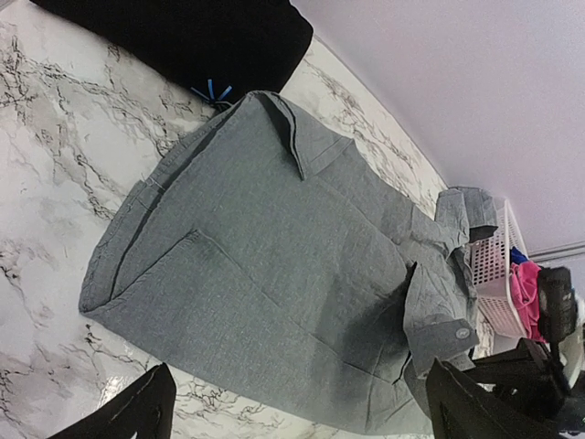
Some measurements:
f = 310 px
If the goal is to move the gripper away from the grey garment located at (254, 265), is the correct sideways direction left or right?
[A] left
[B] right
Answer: B
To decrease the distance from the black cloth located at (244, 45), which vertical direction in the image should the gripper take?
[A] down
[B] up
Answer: B
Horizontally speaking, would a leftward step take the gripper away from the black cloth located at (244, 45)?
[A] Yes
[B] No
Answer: B
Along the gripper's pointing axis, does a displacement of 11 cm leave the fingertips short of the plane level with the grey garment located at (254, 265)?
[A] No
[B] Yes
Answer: B
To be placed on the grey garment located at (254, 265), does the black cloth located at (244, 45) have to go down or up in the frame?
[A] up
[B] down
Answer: B
